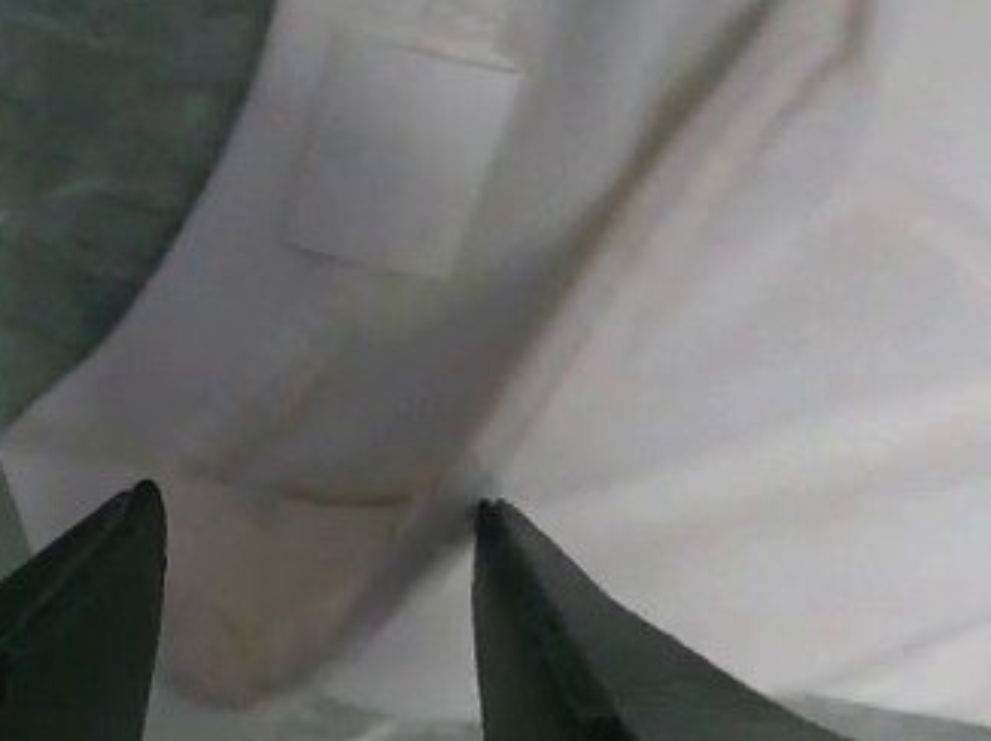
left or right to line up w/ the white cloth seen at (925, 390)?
With respect to the fingers, the white cloth seen at (925, 390) is located on the right.
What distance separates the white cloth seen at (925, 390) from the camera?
The picture puts the white cloth seen at (925, 390) at a depth of 201 millimetres.
